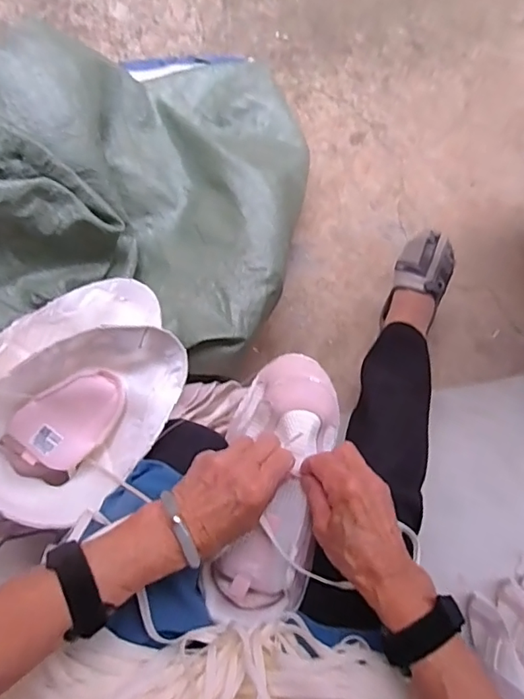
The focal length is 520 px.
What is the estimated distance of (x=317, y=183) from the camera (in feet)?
3.298

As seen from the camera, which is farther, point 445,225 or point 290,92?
point 290,92

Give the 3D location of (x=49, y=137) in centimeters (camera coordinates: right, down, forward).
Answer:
(-28.3, -28.2, 69.5)

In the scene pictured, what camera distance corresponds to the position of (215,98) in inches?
38.21

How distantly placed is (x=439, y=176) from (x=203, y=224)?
494 mm

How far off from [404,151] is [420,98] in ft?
0.447

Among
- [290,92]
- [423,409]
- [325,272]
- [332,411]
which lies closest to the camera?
[332,411]

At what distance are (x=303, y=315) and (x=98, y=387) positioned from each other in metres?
0.478

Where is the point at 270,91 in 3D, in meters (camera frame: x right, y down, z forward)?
(0.016, -0.488, 0.986)

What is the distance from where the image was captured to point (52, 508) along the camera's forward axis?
53.9cm

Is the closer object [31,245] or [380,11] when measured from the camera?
[31,245]

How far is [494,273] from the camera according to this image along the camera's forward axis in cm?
95.2

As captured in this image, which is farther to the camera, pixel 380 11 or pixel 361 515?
pixel 380 11

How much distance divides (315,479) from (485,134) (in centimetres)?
88.5

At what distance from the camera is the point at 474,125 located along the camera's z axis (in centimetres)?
103.4

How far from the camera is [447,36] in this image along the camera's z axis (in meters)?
1.113

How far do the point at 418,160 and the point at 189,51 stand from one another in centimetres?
55.0

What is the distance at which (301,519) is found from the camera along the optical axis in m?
0.472

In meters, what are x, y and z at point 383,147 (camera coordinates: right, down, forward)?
(0.238, -0.396, 1.018)

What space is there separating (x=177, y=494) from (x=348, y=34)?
1063 mm

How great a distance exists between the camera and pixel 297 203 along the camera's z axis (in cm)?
83.7

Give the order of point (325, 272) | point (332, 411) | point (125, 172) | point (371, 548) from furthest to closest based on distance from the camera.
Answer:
point (325, 272), point (125, 172), point (332, 411), point (371, 548)

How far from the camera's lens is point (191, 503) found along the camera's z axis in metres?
0.423
